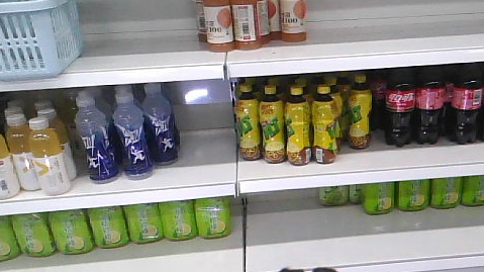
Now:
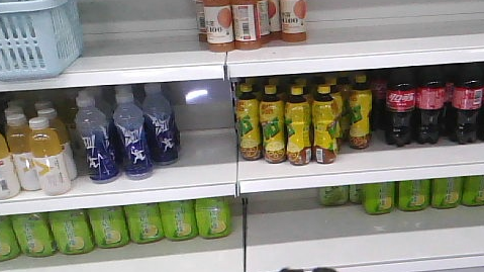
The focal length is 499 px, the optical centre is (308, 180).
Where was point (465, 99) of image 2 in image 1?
[464, 99]
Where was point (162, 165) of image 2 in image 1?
[161, 165]
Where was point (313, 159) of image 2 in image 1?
[313, 159]
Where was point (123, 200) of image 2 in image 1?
[123, 200]
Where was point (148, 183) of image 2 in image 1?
[147, 183]
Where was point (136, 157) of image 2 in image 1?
[136, 157]
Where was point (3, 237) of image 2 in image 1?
[3, 237]
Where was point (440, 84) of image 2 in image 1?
[439, 84]
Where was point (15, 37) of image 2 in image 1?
[15, 38]
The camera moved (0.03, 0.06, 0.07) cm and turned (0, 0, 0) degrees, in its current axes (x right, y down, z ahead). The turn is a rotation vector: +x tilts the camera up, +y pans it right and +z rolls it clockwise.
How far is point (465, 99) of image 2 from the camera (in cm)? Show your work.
Same point in image 1: (464, 99)
Lens distortion: small
Without the rotation = (464, 99) rotated by (0, 0, 0) degrees = (464, 99)
Shift in x = 464 − 465 = -1 px, too small to triangulate
Estimated depth ≈ 133.4 cm
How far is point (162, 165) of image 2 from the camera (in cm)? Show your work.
Same point in image 1: (161, 165)
Lens distortion: small
Without the rotation = (161, 165) rotated by (0, 0, 0) degrees = (161, 165)
Shift in x = 161 − 162 = -1 px, too small to triangulate
Estimated depth ≈ 134.7 cm
